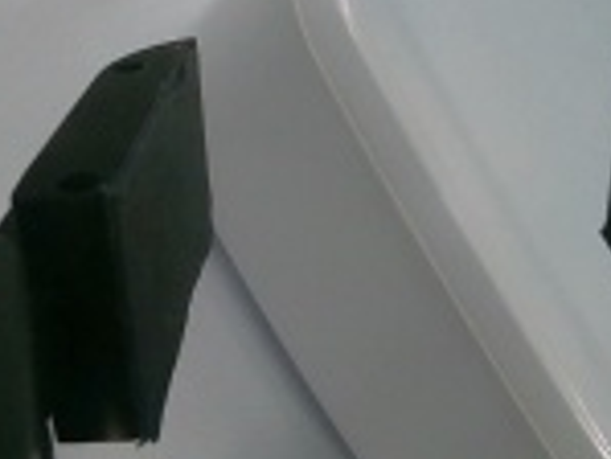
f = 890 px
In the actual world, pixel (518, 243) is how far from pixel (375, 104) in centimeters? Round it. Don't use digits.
three centimetres
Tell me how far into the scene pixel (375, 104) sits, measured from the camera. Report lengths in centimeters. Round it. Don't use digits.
twelve centimetres
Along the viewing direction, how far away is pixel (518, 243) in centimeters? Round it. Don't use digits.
thirteen centimetres
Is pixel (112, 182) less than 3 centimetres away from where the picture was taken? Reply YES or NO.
NO
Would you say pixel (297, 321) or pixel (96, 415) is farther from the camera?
pixel (297, 321)
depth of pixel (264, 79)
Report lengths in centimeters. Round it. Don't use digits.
fourteen centimetres
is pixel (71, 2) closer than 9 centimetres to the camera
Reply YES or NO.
NO
